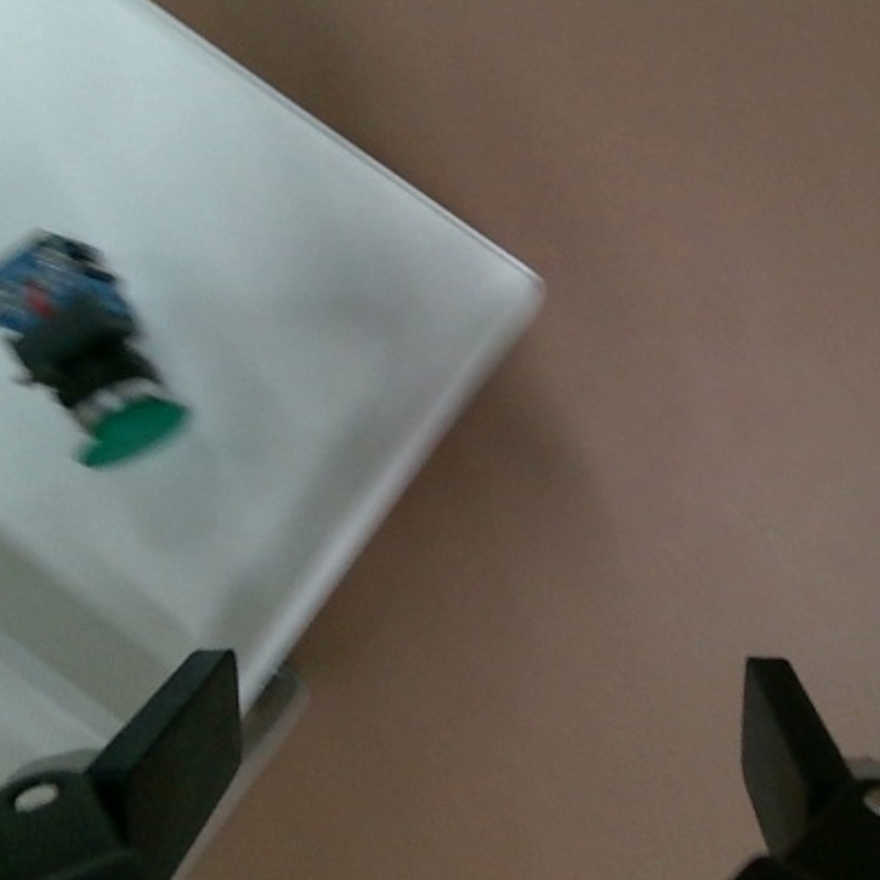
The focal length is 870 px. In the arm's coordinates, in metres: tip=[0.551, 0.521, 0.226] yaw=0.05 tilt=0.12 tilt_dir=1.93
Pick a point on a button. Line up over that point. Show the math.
Button: at (90, 362)
Going straight down, the gripper lands at: (547, 496)
Offset right in the image ≈ -0.154 m
Offset up in the image ≈ 0.064 m
Image right, in the arm's axes = (cos(yaw), sin(yaw)) = (cos(0.05), sin(0.05)) = (0.999, 0.050)
Image up, in the arm's axes = (-sin(yaw), cos(yaw)) = (-0.050, 0.999)
Move = offset right · image right + offset up · image up = -0.154 · (0.999, 0.050) + 0.064 · (-0.050, 0.999) = (-0.157, 0.056) m
Goal = tip + move = (0.551, 0.521) + (-0.157, 0.056) = (0.394, 0.577) m
Length of the move = √((-0.157)² + 0.056²) = 0.167 m
Lined up before moving (within 0.02 m)? 0.167 ≥ 0.02, so no
